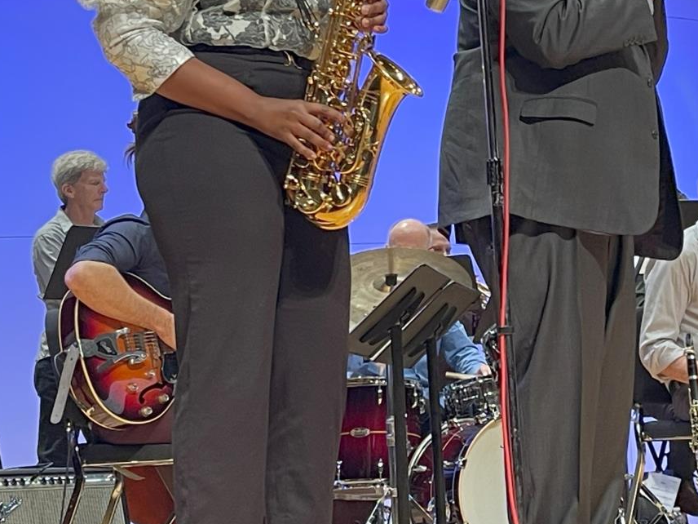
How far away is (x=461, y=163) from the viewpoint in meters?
3.26

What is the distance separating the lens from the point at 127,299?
14.5 feet

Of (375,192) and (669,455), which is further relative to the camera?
(375,192)

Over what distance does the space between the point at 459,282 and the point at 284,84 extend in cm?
168

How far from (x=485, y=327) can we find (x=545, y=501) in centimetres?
275

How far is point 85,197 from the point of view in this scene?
20.0ft

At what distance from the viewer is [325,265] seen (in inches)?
111

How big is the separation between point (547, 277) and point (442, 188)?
1.27 feet

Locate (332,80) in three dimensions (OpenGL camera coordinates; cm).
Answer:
(-3, 32, -285)

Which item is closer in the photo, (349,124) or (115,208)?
(349,124)

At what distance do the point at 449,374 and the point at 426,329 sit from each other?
7.32ft

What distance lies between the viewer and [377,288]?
4.88 m

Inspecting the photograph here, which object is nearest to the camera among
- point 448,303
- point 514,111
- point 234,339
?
point 234,339

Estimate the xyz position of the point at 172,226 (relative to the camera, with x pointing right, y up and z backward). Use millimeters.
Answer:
(-289, 59, -2673)

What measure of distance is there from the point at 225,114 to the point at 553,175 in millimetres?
732

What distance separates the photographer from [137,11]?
270 cm

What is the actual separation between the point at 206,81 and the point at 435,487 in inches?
85.3

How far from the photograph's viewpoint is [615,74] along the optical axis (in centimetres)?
316

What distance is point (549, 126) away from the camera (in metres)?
3.11

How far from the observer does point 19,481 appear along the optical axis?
4.97 metres

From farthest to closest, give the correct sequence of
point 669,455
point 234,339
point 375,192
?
point 375,192 > point 669,455 > point 234,339

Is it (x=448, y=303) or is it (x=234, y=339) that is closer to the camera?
(x=234, y=339)

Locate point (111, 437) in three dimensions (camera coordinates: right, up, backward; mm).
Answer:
(-639, -472, -4431)
